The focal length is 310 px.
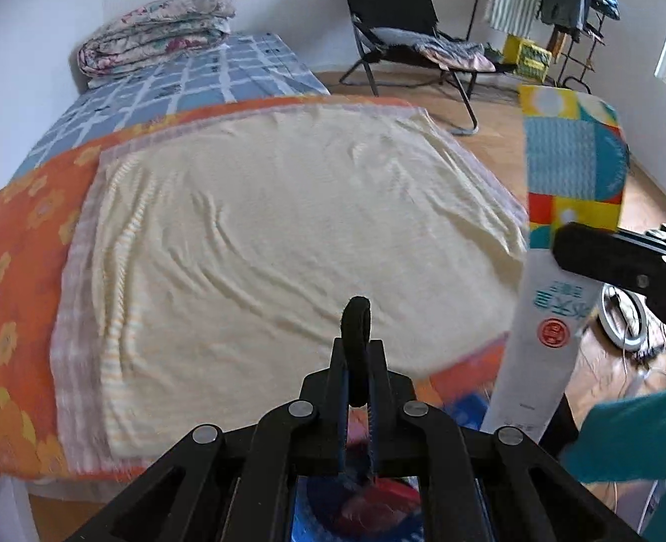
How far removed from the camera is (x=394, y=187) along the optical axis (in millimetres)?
399

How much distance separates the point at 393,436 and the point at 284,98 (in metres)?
0.691

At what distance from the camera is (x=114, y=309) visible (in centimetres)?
24.3

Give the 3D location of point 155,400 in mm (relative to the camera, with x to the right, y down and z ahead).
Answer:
(-152, 109, 213)

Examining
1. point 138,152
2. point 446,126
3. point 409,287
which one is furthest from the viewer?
point 446,126

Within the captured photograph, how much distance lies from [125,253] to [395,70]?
2.109 meters

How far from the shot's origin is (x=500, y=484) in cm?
5.1

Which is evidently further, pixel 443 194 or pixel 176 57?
pixel 176 57

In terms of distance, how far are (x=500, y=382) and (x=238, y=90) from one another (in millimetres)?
829

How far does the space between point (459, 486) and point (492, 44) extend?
241.6cm

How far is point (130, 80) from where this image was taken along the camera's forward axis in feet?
2.809

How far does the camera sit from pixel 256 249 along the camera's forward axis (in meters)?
0.314

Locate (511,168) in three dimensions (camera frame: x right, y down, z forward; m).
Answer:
(0.757, -0.443, 1.105)

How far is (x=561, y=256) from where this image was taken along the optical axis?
0.302ft

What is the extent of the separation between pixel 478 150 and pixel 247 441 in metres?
1.392

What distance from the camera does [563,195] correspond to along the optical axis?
8.8 centimetres

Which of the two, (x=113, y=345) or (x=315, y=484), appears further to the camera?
(x=315, y=484)

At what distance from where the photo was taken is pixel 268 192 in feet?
1.209

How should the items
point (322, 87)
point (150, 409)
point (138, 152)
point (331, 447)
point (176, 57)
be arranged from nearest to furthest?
point (331, 447), point (150, 409), point (138, 152), point (322, 87), point (176, 57)

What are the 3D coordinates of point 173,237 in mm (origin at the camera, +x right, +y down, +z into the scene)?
(-181, -38, 315)

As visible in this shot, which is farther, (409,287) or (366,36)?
(366,36)

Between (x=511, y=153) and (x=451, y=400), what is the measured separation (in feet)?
4.546

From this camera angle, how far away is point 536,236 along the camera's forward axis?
10.0 cm
